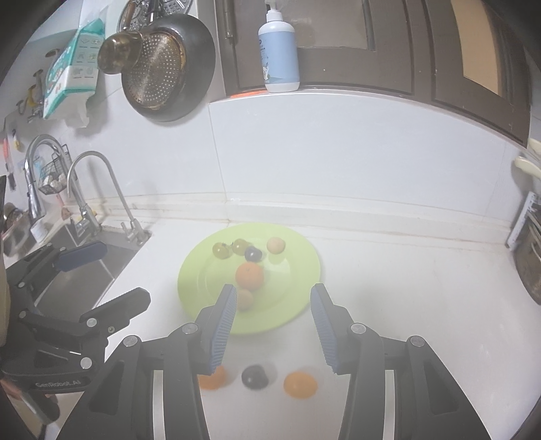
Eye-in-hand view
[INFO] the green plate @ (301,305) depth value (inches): 10
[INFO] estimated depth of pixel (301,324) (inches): 10
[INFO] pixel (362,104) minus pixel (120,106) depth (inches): -3
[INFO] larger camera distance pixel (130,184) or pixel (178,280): pixel (130,184)
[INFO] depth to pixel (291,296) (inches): 10
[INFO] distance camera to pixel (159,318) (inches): 10
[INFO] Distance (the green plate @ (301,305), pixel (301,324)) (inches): 1
